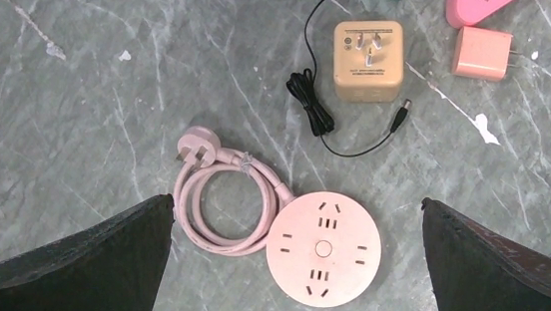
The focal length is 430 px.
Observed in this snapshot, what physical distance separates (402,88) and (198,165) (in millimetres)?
205

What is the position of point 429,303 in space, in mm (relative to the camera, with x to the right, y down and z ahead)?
(143, 137, 386)

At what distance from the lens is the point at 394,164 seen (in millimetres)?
398

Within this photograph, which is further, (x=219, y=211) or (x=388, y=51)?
(x=219, y=211)

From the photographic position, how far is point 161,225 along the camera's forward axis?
14.2 centimetres

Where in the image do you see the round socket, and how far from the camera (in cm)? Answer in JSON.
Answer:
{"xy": [322, 249], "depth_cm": 37.4}

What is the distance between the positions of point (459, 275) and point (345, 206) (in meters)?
0.268

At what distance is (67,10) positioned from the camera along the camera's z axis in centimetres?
46.7

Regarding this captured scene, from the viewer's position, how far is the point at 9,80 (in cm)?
47.4

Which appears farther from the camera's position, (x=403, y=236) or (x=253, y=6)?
(x=253, y=6)

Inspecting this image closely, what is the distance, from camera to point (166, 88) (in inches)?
17.43

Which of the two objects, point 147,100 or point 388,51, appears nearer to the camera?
point 388,51

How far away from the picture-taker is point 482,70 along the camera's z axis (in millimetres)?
363

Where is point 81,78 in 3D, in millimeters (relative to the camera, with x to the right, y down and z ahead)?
(-198, -80, 460)

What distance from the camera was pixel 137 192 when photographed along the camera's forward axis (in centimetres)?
44.2

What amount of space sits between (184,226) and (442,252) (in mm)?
334

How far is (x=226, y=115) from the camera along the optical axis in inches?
16.93

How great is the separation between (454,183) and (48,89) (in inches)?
16.51
